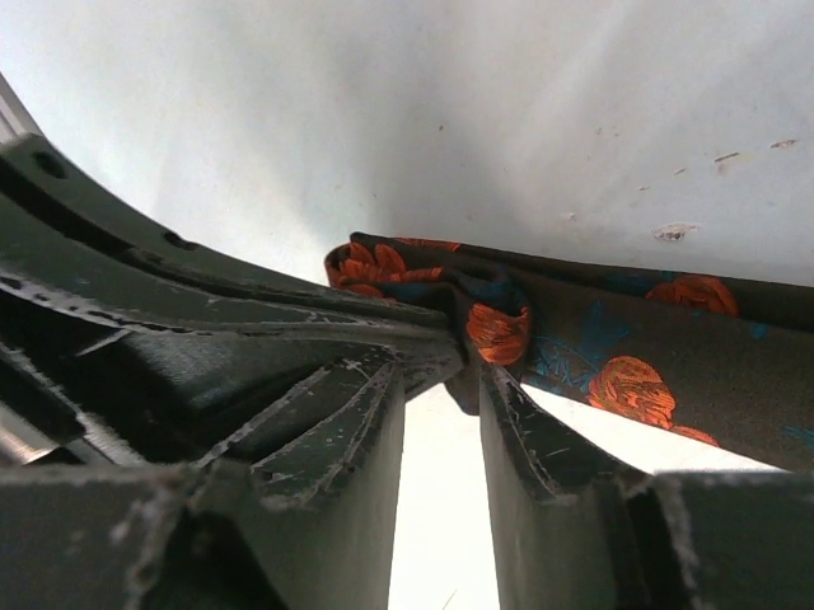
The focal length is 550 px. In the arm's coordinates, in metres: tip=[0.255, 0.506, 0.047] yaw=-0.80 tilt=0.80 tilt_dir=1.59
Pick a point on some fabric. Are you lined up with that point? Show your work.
Fabric: at (813, 378)
Going straight down, the gripper lands at: (448, 365)
Error right in the image ≈ 0.083 m
Error up in the image ≈ 0.013 m, ignoring height (the point only appears below the landing spot because of the viewpoint)
Image right, in the arm's axes = (cos(yaw), sin(yaw)) = (cos(-0.80), sin(-0.80)) = (0.697, -0.717)
Image up, in the arm's axes = (-sin(yaw), cos(yaw)) = (0.717, 0.697)
Move = error right × image right + error up × image up = 0.083 × (0.697, -0.717) + 0.013 × (0.717, 0.697) = (0.067, -0.050) m
Goal = tip + move = (0.255, 0.506) + (0.067, -0.050) = (0.322, 0.456) m
Distance to move = √(0.067² + (-0.050)²) = 0.084 m
Lined up (within 0.02 m)? 0.084 ≥ 0.02, so no
